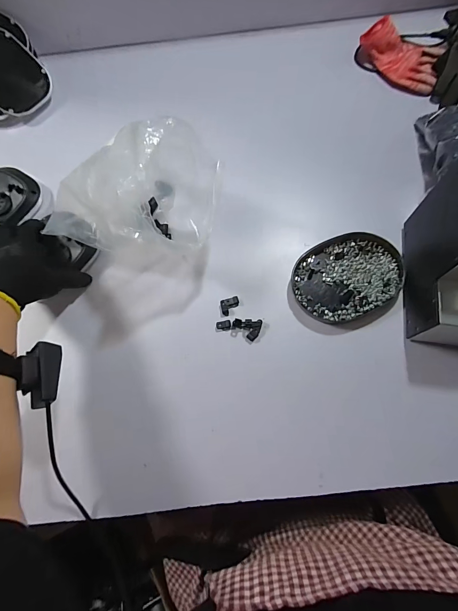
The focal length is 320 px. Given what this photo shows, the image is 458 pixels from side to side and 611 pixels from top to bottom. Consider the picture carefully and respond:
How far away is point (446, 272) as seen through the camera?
350 mm

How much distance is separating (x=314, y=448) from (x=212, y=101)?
810mm

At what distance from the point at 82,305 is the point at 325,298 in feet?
1.158

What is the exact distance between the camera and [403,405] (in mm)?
410

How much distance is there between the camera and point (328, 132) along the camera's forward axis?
27.10 inches

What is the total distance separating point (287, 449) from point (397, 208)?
1.532 ft

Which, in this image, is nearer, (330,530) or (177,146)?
(330,530)

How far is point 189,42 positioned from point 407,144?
541 mm

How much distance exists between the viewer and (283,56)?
686 mm

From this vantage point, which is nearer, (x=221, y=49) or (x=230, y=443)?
(x=230, y=443)

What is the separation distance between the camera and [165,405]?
1.367ft

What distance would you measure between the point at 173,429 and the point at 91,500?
0.125 meters

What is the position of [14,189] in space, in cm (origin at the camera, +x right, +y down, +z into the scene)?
(-33.8, -18.2, 49.7)

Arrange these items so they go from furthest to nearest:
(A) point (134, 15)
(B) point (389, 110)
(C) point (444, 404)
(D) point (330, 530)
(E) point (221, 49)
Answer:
(E) point (221, 49)
(A) point (134, 15)
(B) point (389, 110)
(C) point (444, 404)
(D) point (330, 530)

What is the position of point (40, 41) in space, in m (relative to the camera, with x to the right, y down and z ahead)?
(-0.359, -0.502, 0.599)

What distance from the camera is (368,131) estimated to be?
619 mm

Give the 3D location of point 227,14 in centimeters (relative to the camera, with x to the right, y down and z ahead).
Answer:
(-0.3, -62.9, 68.0)

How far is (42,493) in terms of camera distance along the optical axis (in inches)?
15.43

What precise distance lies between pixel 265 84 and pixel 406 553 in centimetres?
86.1

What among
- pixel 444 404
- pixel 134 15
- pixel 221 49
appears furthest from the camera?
pixel 221 49

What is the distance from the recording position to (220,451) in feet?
1.306

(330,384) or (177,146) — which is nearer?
(330,384)

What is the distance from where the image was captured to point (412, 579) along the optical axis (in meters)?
0.233
